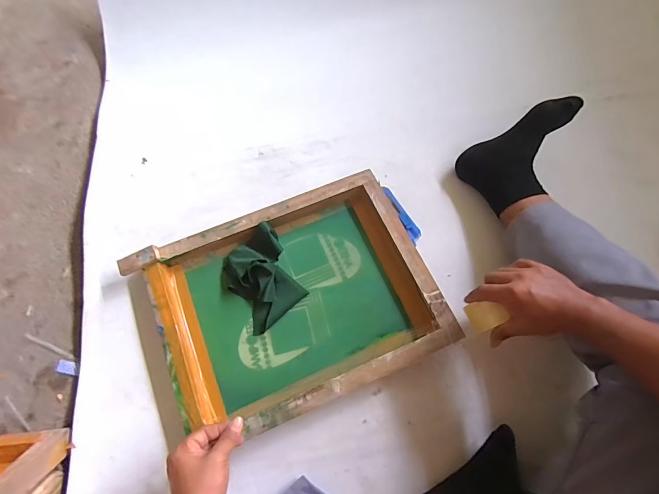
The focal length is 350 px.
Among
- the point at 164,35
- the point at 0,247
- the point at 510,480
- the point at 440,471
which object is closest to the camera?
the point at 510,480

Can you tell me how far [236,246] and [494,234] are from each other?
0.486 meters

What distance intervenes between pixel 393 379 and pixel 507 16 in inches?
31.85

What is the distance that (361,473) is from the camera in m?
0.553

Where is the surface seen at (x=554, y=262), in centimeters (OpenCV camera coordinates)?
(35.1, 2.4, 53.5)

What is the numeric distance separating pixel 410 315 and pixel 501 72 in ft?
1.986

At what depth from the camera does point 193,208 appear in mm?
716

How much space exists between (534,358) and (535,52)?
2.200 feet

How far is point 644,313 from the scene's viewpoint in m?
0.451

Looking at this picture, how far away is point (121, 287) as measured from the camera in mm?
669

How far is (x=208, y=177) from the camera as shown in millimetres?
741

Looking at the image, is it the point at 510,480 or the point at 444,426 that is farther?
the point at 444,426

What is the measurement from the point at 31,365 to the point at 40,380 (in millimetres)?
33

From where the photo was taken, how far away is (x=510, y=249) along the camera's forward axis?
0.619 metres

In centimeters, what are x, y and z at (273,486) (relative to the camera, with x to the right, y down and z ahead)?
(-8.6, 37.1, 55.6)

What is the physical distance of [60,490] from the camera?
0.558 m

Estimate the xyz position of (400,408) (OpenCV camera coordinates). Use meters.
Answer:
(0.118, 0.267, 0.583)

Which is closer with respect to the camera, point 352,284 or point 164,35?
point 352,284

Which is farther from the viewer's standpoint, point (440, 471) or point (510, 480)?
point (440, 471)

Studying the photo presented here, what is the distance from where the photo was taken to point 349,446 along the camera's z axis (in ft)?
1.861

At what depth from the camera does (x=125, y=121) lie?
813mm

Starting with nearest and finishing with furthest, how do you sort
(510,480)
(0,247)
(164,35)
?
(510,480) → (0,247) → (164,35)

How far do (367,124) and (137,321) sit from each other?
0.608m
